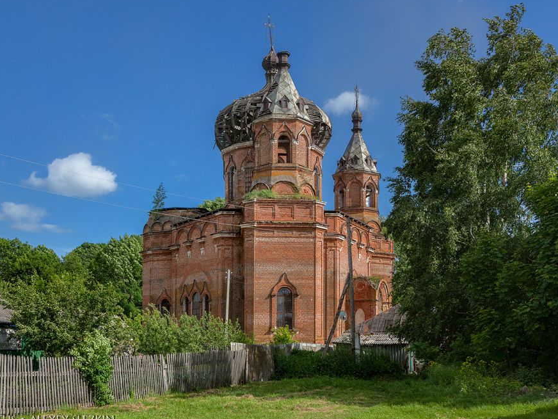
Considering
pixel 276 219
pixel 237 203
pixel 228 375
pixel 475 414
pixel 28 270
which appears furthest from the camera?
pixel 28 270

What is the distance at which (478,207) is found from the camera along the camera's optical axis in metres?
21.4

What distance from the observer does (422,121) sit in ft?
76.0

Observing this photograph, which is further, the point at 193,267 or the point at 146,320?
the point at 193,267

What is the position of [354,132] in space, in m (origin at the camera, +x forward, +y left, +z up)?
(43.74, -5.08, 5.21)

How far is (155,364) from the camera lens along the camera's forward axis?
60.1 feet

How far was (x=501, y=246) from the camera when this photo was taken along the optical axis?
19.1 m

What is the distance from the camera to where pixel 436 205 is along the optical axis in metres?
21.9

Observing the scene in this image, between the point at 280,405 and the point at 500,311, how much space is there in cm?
649

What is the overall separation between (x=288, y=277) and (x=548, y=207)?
52.0ft

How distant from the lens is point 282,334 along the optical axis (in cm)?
2967

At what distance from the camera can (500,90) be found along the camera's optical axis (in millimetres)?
22980

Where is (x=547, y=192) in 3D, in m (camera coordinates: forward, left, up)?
(17.47, -7.26, 0.46)

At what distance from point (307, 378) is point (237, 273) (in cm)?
1087

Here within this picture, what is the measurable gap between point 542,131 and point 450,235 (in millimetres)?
5310

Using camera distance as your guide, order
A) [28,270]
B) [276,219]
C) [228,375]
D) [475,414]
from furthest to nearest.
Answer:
[28,270]
[276,219]
[228,375]
[475,414]

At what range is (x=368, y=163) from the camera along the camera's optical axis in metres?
42.5

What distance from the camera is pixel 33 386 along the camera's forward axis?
48.0 feet

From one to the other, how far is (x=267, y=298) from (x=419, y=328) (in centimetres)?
1051

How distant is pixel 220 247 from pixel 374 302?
922 cm

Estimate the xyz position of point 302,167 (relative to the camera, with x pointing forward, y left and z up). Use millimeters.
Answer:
(34179, -1233, 2211)

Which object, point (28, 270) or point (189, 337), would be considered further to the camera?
point (28, 270)
